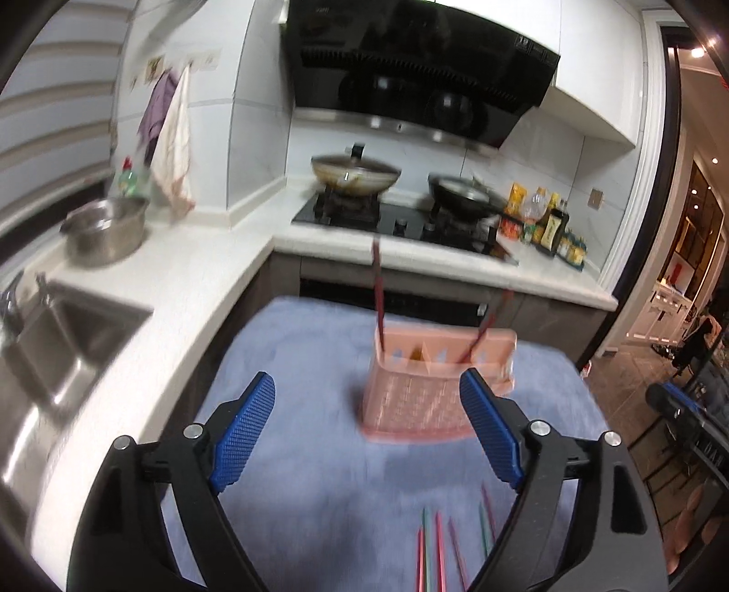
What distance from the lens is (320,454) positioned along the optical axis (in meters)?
0.303

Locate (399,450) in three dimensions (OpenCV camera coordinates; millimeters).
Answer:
(45, 201, 323)

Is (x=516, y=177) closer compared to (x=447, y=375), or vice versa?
(x=447, y=375)

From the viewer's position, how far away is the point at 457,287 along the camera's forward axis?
0.795 m

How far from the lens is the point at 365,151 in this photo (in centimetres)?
110.6

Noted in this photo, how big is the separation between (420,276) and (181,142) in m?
0.751

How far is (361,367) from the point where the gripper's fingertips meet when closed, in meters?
0.324

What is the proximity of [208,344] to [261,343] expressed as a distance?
93mm

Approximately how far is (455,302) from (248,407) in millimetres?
808

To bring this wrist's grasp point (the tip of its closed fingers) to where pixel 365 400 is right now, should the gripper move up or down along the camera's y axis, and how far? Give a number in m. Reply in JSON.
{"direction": "down", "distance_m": 0.097}

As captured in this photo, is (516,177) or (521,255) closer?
(521,255)

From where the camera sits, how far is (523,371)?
474 mm

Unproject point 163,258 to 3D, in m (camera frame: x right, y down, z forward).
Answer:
(-0.463, -0.084, 0.518)

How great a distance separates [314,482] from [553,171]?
1.568m

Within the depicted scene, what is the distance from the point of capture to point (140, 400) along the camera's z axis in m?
0.245

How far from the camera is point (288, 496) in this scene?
24.7 cm

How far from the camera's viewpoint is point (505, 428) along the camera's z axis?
0.235ft

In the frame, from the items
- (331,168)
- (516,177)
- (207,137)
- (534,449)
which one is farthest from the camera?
(516,177)

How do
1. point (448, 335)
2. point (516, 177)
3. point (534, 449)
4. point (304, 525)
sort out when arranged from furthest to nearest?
point (516, 177) > point (448, 335) > point (304, 525) > point (534, 449)

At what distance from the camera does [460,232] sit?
3.160 feet

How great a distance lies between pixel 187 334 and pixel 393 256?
536mm

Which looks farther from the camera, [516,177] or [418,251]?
[516,177]

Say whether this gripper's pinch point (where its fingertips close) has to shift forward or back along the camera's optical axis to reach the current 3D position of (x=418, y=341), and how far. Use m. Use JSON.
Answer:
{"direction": "forward", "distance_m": 0.194}

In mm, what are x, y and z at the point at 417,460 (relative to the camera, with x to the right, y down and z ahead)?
(67, 213, 311)

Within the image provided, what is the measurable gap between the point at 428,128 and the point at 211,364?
1.106 meters

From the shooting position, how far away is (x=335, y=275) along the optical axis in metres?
0.776

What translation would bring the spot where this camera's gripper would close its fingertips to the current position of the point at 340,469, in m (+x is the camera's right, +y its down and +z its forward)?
(-0.029, 0.174, 0.158)
